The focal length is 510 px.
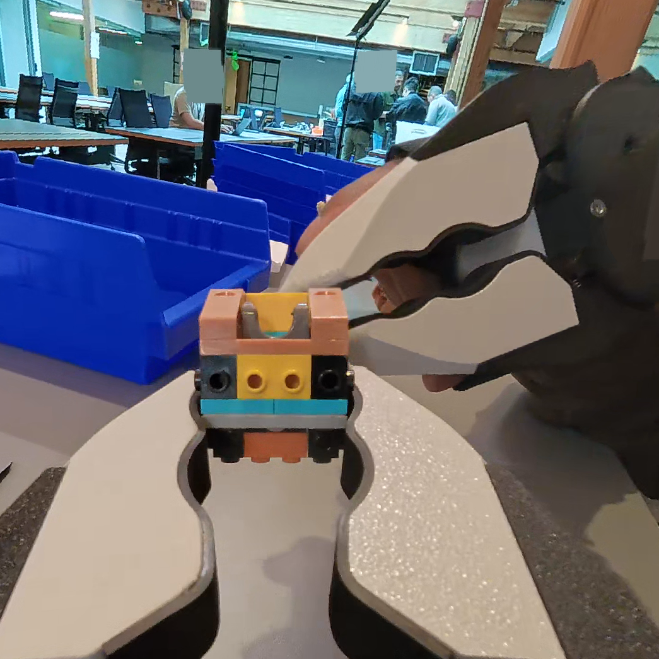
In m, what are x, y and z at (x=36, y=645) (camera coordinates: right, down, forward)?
(-0.037, 0.040, 0.055)

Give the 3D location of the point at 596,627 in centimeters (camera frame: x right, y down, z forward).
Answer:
(3.4, 3.9, 6.4)

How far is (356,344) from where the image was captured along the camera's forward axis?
149 mm

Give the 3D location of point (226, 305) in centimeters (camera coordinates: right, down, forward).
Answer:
(-2.4, -0.4, 11.4)

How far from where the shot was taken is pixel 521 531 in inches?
3.09

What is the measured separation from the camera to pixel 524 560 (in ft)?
0.241

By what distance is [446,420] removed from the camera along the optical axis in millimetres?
372

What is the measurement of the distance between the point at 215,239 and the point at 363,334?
381 millimetres

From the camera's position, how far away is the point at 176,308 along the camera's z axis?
13.26 inches

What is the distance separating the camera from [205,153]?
1.551m

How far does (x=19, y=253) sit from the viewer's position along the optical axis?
0.317 metres

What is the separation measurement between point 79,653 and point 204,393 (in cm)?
5.9

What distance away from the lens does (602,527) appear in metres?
0.286

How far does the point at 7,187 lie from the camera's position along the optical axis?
51.9cm
